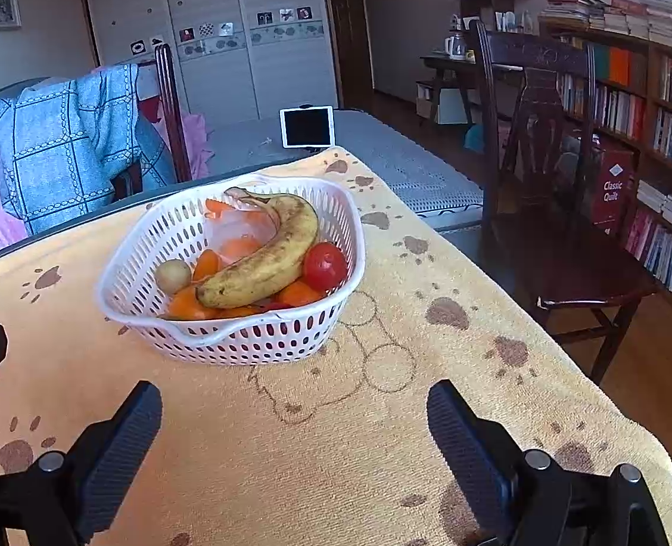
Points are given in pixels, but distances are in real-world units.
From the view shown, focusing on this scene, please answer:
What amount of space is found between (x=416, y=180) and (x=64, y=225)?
1125mm

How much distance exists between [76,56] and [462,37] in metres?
3.267

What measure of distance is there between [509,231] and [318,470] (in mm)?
911

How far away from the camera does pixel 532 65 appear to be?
0.774 meters

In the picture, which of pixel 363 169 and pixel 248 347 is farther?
pixel 363 169

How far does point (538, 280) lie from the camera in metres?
0.742

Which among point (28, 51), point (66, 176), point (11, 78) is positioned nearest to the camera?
point (66, 176)

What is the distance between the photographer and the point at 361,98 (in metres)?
4.337

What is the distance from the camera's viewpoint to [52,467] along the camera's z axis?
0.057m

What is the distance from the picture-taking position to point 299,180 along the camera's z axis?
0.298 meters

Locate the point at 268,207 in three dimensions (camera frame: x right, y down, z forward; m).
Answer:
(-0.051, -0.051, 0.279)

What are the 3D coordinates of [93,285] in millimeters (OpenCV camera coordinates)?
(-245, 11, 315)

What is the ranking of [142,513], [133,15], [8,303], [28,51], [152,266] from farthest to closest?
1. [133,15]
2. [28,51]
3. [8,303]
4. [152,266]
5. [142,513]

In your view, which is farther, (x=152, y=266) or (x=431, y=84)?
(x=431, y=84)

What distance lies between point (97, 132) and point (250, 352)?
695 millimetres

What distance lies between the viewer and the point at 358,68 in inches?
175.74

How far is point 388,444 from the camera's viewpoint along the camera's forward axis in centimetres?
18.9

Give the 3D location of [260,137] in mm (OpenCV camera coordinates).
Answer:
(-406, -763, 1926)

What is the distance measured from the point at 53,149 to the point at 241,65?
10.463ft

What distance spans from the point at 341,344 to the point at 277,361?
0.048 metres

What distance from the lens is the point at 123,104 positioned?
63.9 centimetres

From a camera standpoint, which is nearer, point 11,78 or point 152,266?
point 152,266

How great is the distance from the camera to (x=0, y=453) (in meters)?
0.159
